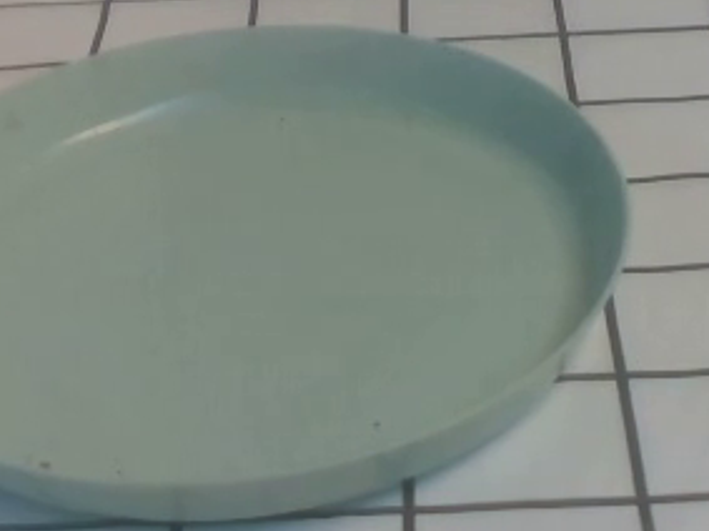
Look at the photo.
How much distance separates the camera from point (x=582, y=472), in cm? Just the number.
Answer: 33.3
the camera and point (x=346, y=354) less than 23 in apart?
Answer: yes
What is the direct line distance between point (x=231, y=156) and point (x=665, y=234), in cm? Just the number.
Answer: 12.8
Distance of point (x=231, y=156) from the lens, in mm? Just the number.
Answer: 449
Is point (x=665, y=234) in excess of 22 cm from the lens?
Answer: yes
